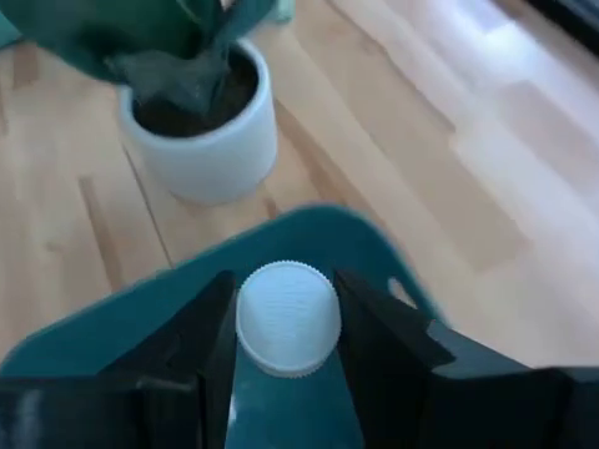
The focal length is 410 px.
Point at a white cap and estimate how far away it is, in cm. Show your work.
Position in the image: (286, 327)
Edge pixels: (288, 261), (288, 377)
Apparent span = 377 - 261 = 116 px
Physical span: about 2.8 cm
Distance from the camera = focal length * physical span / apparent span = 410 * 2.8 / 116 = 9.9 cm
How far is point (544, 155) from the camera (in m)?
0.275
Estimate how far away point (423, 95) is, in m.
0.311
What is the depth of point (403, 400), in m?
0.067
